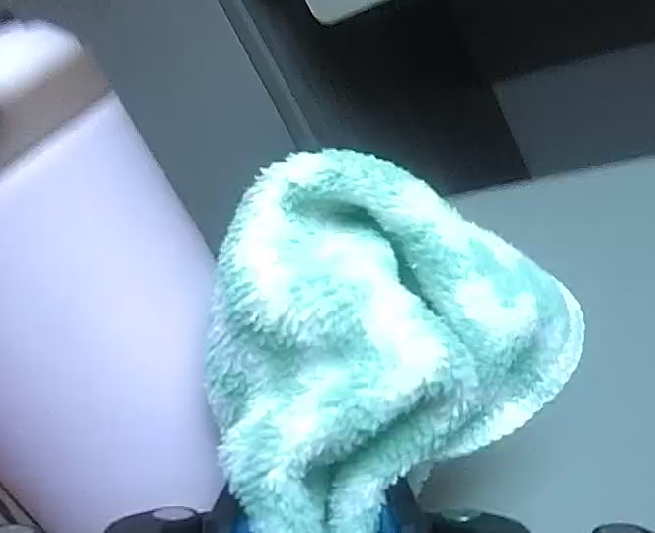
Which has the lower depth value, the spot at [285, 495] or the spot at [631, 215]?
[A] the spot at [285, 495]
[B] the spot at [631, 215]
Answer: A
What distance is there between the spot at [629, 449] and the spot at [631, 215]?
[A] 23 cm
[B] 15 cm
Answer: B
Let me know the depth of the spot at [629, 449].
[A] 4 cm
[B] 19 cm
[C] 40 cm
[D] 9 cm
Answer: B
